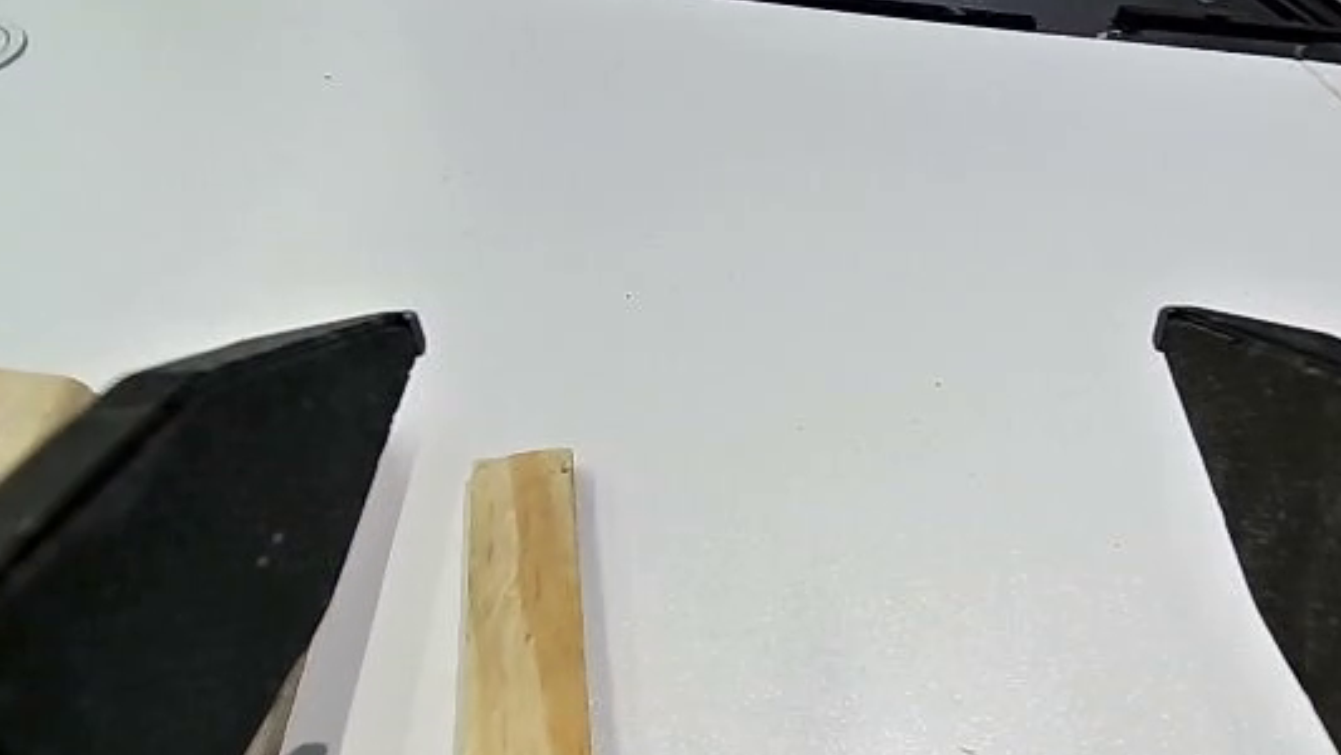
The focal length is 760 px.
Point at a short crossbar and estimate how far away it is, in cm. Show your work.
Pixel: (524, 658)
Edge pixels: (461, 653), (584, 653)
Size in pixels = 584 - 461 = 123 px
Actual size ≈ 2.5 cm
Depth = focal length * actual size / size in pixels = 760 * 2.5 / 123 = 15.4 cm
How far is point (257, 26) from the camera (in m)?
0.342
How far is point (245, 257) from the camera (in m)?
0.247
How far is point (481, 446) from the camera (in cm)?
21.1
